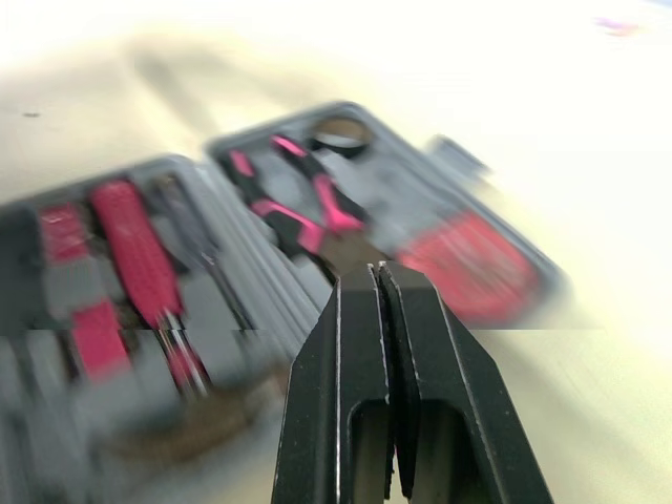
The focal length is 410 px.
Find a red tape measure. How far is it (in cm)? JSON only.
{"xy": [484, 278], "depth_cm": 19.3}
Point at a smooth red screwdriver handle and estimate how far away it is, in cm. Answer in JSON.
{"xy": [141, 259], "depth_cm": 20.1}
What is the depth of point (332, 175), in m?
0.248
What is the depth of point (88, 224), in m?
0.218
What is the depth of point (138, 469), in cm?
14.5
